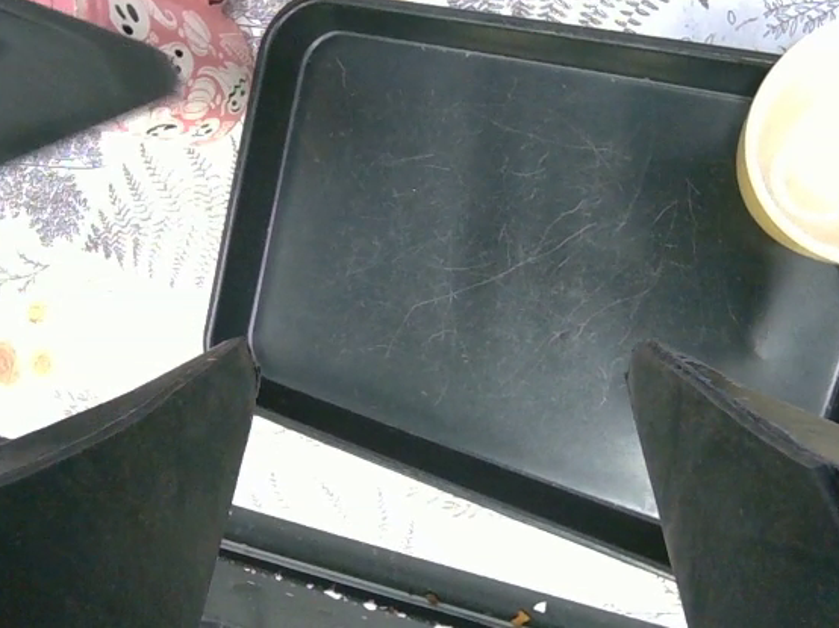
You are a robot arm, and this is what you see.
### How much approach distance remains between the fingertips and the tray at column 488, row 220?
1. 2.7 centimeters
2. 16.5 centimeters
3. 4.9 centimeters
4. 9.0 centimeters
2

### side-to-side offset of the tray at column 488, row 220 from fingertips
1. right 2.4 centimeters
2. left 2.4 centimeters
1

